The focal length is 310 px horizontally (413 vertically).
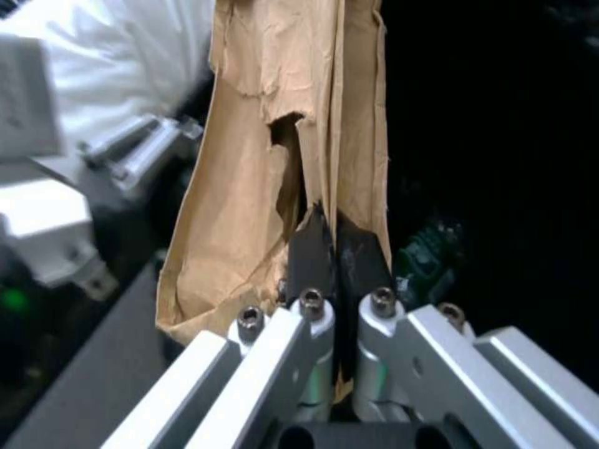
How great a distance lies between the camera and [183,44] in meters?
0.565

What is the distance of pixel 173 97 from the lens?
1.901 ft

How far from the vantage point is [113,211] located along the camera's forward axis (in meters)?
0.156

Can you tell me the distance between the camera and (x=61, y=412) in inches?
21.76

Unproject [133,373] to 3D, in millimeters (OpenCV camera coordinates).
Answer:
(-345, 233, 628)

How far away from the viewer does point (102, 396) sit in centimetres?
59.6

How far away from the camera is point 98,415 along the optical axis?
1.955 feet

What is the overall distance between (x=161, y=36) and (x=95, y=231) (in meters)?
0.486

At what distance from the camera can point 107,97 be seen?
1.624 feet

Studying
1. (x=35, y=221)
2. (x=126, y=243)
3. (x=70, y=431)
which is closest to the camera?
(x=35, y=221)

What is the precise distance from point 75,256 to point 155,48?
48.6 centimetres

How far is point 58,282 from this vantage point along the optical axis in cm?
14.7

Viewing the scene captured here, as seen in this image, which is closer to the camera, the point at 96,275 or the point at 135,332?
the point at 96,275

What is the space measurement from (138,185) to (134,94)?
0.443 m

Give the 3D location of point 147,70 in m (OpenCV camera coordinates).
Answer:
(-0.270, -0.205, 0.537)

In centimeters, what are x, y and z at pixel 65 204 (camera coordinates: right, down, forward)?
(-11.3, -0.7, 14.6)

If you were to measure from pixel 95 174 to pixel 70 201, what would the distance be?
17 millimetres

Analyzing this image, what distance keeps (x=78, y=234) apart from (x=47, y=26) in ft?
1.510

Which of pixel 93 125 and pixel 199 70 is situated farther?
pixel 199 70

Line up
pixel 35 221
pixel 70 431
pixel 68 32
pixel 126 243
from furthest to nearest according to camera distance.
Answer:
pixel 70 431, pixel 68 32, pixel 126 243, pixel 35 221

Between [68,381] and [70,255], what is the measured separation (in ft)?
1.825

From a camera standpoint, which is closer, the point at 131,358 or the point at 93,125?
the point at 93,125

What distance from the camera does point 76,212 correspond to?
146mm
